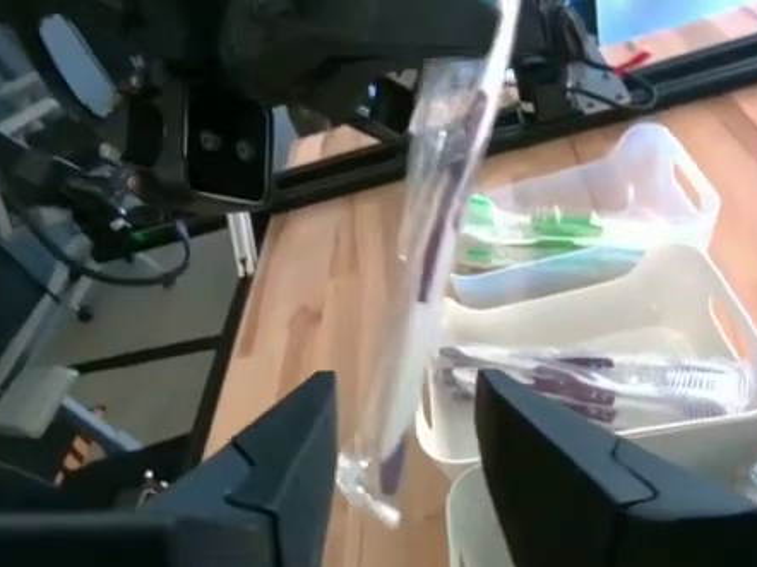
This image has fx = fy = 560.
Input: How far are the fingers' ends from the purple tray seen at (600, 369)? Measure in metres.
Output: Distance from the claw tips to the purple tray seen at (600, 369) is estimated at 0.271 m.
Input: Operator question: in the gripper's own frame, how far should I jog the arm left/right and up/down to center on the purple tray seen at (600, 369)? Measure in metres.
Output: To center the purple tray seen at (600, 369) on the tool axis, the gripper moves 0.133 m to the right and 0.103 m down.
